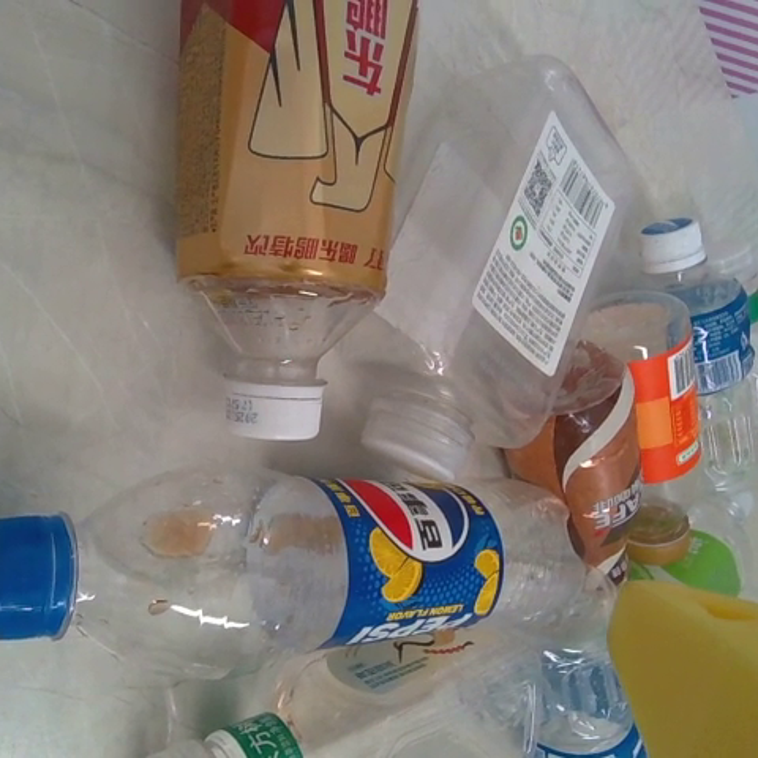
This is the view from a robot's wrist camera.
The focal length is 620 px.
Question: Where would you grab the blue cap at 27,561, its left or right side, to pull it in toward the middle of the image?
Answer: right

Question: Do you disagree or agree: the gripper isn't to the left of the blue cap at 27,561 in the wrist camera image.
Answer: agree

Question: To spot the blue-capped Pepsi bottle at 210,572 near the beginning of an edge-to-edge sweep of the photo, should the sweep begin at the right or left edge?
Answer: left

